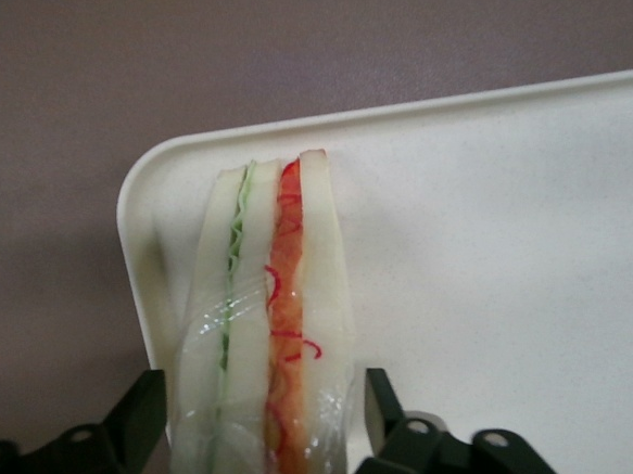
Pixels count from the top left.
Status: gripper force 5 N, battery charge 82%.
> Tell me the distance from the viewpoint to point x=581, y=270. Reply in plain English.
Maybe 19.3 centimetres.
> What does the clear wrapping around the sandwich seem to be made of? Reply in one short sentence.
It seems to be made of thin plastic film.
> Is point x=528, y=468 more than 4.8 centimetres from where the picture was taken? Reply YES or NO.
YES.
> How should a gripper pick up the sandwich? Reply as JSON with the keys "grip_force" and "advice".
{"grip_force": "gentle", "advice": "Close slowly on both sides and avoid squashing the soft layers."}
> What is the distance between the sandwich seen at x=266, y=335 and point x=543, y=231, measured point to point? Reply in plain English.
Roughly 13.8 centimetres in a straight line.
> For this image, is the camera closer to the sandwich seen at x=266, y=335 or not, when compared with point x=426, y=177? Reply YES or NO.
YES.
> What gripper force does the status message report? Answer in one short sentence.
The reported gripper force is 5 N.
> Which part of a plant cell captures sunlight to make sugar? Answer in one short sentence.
The chloroplast captures sunlight to make sugar.
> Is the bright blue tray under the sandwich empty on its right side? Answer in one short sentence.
The tray is off-white rather than bright blue, and the part of its right side in view looks empty.
